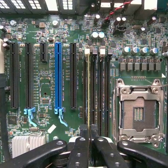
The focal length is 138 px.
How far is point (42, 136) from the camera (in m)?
0.195
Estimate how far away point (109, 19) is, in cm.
18.1
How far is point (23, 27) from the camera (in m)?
0.193
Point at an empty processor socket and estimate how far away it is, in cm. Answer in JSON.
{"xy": [138, 112], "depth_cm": 20.0}
